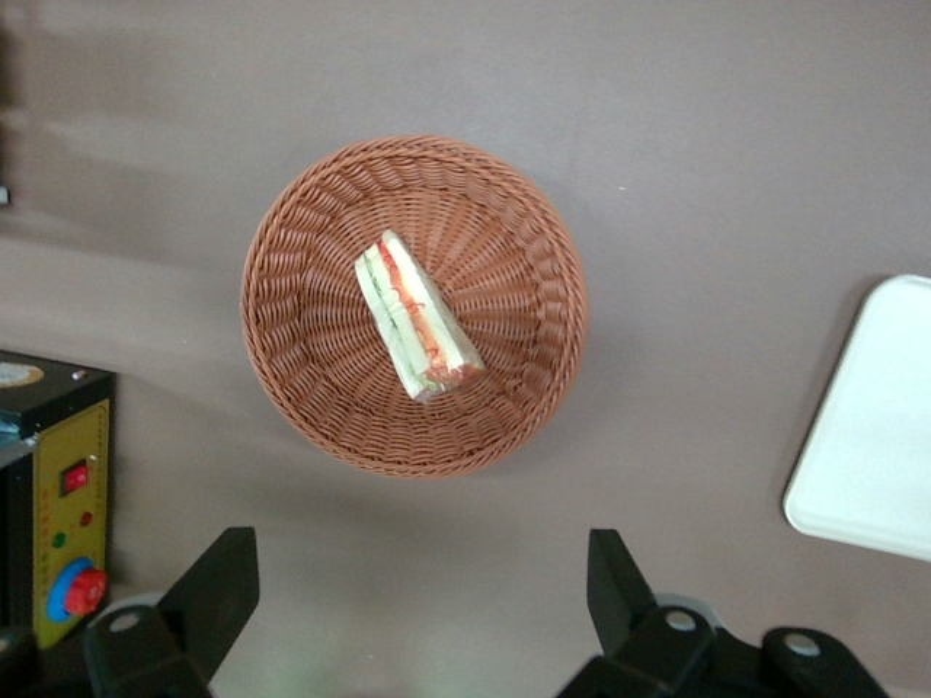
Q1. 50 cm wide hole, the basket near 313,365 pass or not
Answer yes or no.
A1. Yes.

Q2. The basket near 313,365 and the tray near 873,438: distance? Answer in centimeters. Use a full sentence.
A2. The direct distance between the basket near 313,365 and the tray near 873,438 works out to 54.5 cm.

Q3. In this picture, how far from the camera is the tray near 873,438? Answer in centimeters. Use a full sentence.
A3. The tray near 873,438 appears at a camera distance of 54.4 cm.

